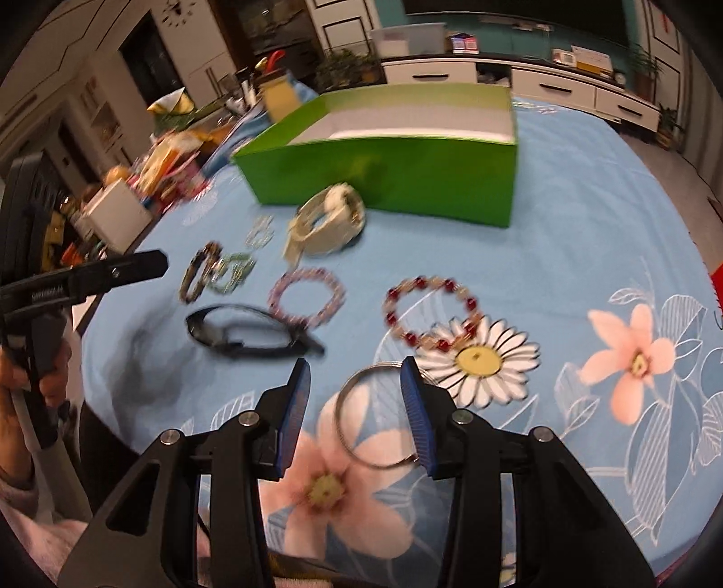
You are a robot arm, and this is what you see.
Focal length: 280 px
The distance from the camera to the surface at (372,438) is 13.4 cm.
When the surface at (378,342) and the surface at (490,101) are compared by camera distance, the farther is the surface at (490,101).
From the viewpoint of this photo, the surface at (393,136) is 17.5 cm away.
